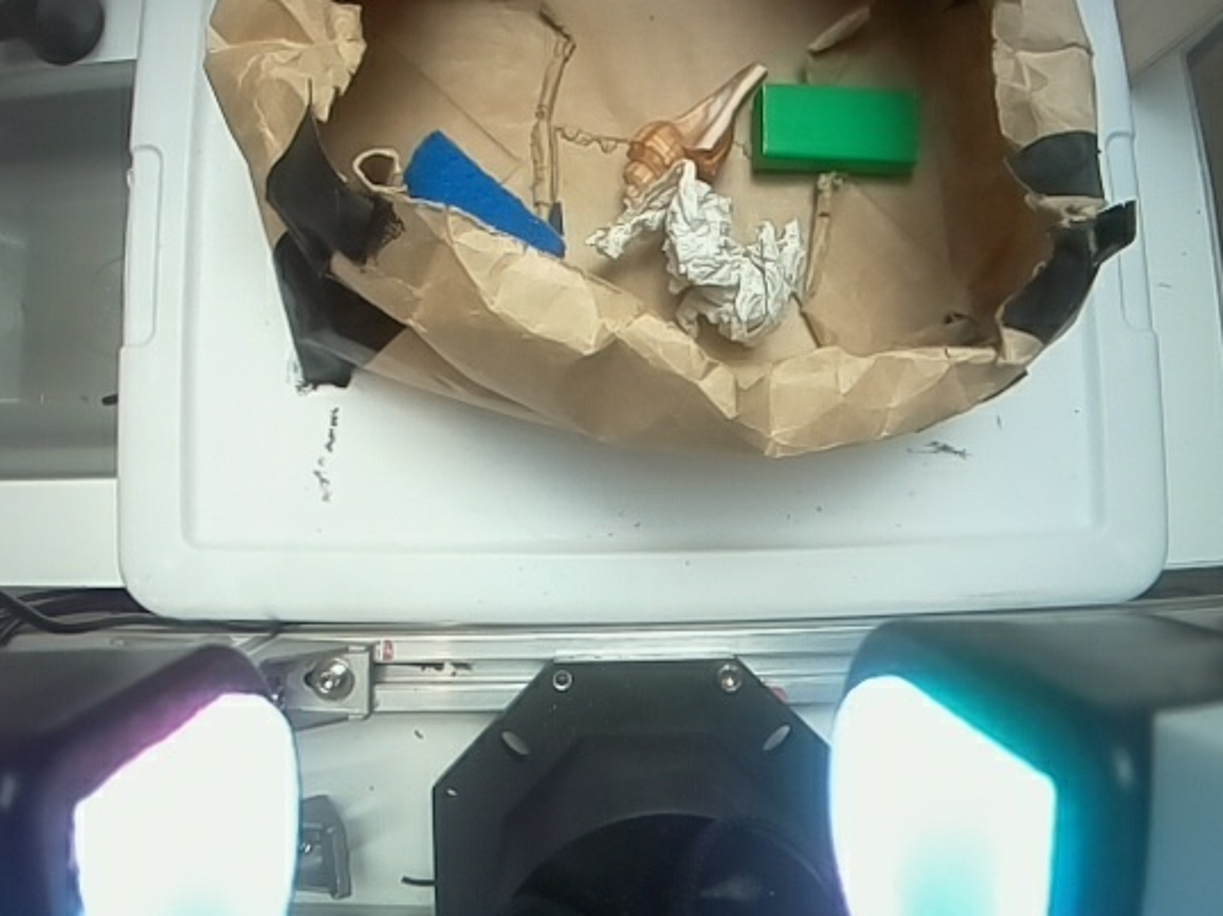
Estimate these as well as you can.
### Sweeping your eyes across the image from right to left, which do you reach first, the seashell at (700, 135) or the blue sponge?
the seashell

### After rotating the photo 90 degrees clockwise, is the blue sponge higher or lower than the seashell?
higher

